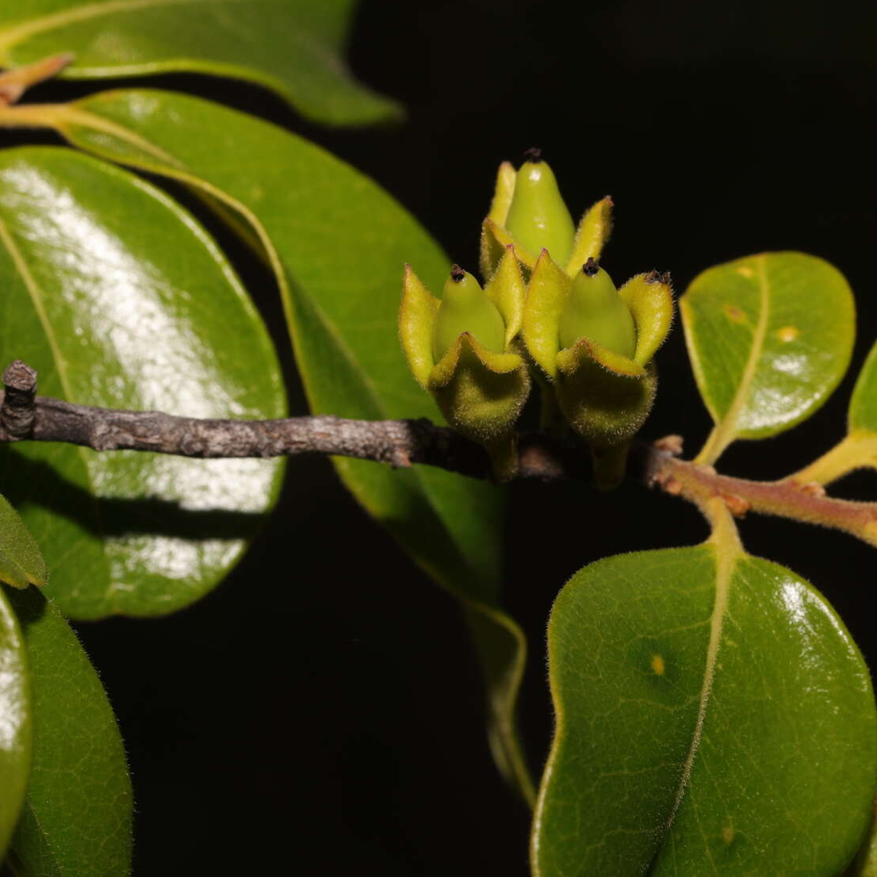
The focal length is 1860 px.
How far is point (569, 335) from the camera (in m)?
0.10
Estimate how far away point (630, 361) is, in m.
0.10
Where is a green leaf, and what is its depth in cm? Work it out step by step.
Position in the image: (337, 329)
Edge pixels: (201, 100), (532, 791)
Span in the image = √((532 - 201)² + (791 - 100)²) = 766 px
Physical span ≈ 5.4 cm
Distance from the camera = focal length × physical span / span in the image = 1860 × 5.4 / 766 = 13.1 cm
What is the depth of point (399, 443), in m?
0.11
